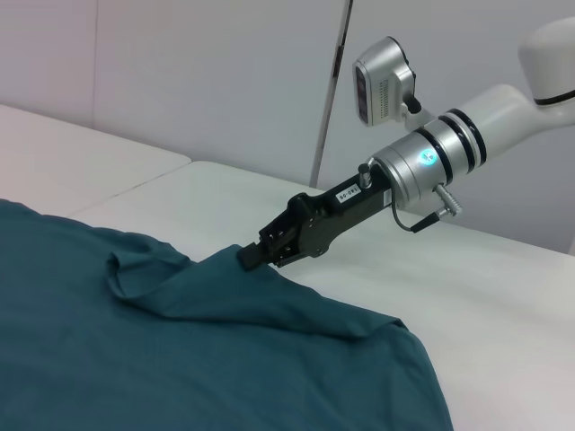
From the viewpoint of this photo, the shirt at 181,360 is 389 millimeters away.
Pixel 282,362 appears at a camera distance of 407 millimeters.
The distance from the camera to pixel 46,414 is 323 millimeters.
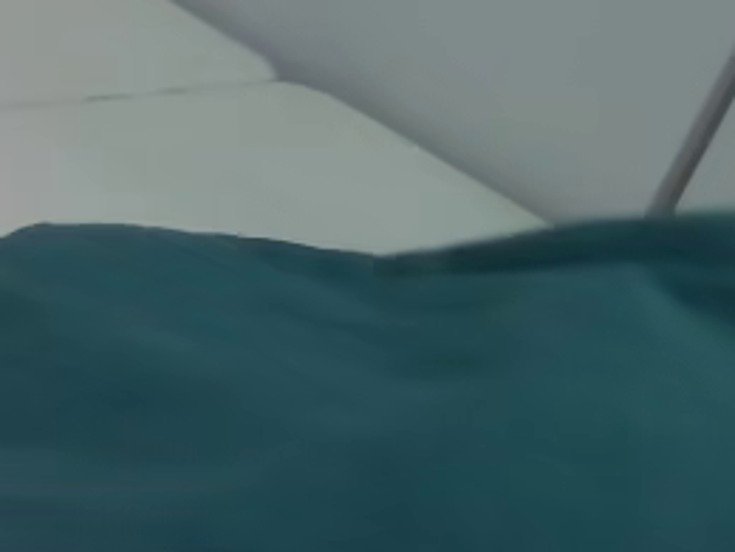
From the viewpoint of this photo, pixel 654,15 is 754 millimeters away.
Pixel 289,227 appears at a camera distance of 645 millimeters.
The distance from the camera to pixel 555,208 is 799 millimeters.
